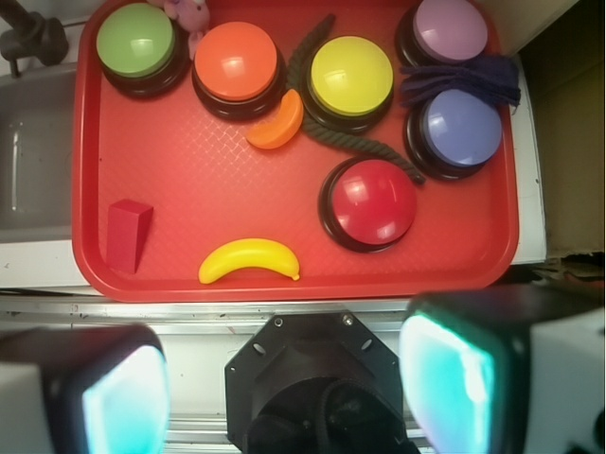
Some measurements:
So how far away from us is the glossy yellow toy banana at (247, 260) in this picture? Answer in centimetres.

26.9

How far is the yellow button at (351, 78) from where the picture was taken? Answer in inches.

10.2

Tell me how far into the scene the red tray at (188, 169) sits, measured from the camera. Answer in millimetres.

286

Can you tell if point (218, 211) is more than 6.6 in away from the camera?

Yep.

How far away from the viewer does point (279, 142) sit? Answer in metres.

0.277

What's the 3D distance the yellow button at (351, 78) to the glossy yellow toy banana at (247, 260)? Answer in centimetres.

17.9

